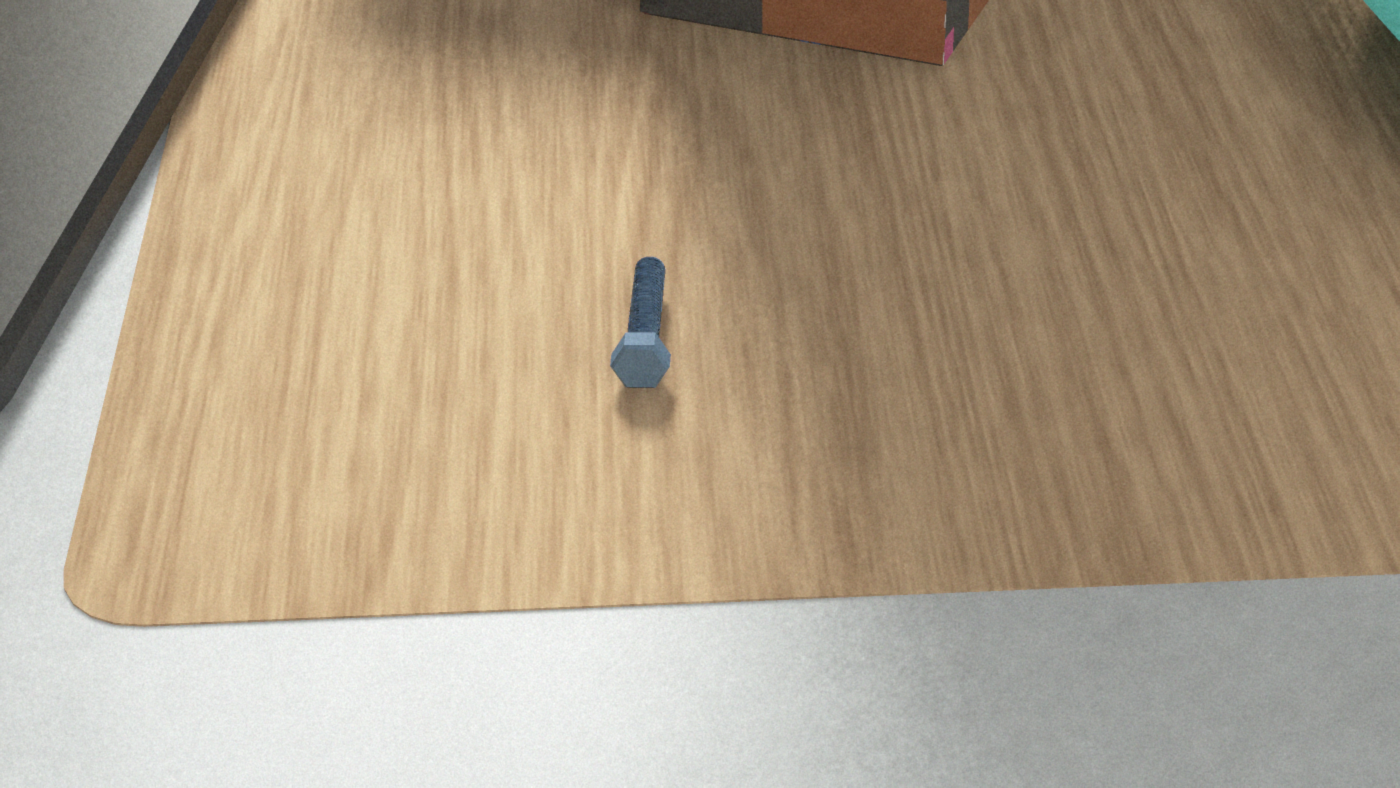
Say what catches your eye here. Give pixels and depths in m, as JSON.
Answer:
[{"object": "bolt", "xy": [641, 337], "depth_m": 0.391}]

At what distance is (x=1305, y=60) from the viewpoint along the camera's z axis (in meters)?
0.48

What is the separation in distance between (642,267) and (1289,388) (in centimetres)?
10.1

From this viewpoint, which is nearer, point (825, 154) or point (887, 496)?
point (887, 496)

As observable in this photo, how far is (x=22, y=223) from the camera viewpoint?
0.42 m

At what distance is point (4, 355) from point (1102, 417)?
163 millimetres

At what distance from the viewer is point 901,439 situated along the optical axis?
0.38 m

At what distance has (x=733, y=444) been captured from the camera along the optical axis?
1.253 ft

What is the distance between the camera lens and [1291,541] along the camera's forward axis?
0.36m

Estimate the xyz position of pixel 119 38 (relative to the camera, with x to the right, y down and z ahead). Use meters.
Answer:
(-0.104, -0.064, 0.468)

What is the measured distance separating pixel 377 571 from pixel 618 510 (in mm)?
35

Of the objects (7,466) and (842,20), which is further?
(842,20)

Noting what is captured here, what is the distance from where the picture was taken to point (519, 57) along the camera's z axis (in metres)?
0.48

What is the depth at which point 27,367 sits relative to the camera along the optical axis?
39.6 centimetres

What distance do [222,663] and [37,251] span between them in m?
0.10

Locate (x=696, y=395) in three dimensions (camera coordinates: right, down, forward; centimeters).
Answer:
(-0.1, 0.0, 39.2)

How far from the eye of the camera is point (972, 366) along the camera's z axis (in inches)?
15.65

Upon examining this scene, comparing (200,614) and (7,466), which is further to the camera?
(7,466)
